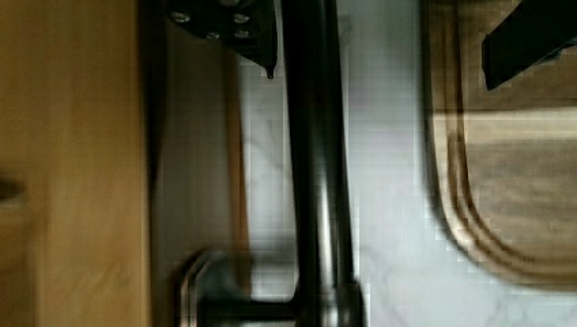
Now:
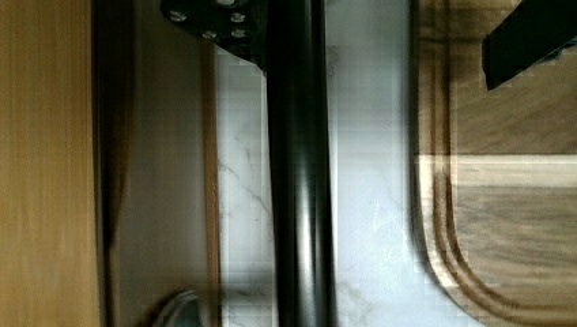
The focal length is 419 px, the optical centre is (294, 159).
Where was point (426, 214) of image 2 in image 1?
[441, 173]
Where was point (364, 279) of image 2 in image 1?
[383, 240]
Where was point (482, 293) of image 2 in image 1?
[498, 250]
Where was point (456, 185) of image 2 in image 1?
[469, 143]
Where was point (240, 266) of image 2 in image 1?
[265, 233]
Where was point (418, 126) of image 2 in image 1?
[430, 89]
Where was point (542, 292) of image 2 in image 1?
[557, 244]
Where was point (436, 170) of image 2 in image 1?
[450, 130]
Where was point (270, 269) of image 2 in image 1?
[292, 237]
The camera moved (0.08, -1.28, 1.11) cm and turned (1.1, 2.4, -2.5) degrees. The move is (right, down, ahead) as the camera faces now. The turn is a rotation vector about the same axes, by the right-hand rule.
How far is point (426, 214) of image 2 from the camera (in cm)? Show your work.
In image 1: (441, 173)
Lens distortion: small
Corrected for the turn = (441, 173) rotated by (-1.1, -2.4, 2.5) degrees = (421, 187)
Shift in y = 187 − 214 = -27 px
Pixels from centre = 187 − 159 = 28 px
Depth = (focal length × move down − pixels from centre × move ahead) ÷ shift = (419 × (-1.28) − 28 × 1.11) ÷ (-27) = (-536.32 − 31.08) ÷ (-27) = -567.4 ÷ (-27) = 21.0 cm
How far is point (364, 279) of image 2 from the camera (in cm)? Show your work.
In image 1: (383, 240)
Lens distortion: small
Corrected for the turn = (383, 240) rotated by (-1.1, -2.4, 2.5) degrees = (361, 251)
Shift in y = 251 − 279 = -28 px
Pixels from centre = 251 − 159 = 92 px
Depth = (focal length × move down − pixels from centre × move ahead) ÷ shift = (419 × (-1.28) − 92 × 1.11) ÷ (-28) = (-536.32 − 102.12) ÷ (-28) = -638.44 ÷ (-28) = 22.8 cm
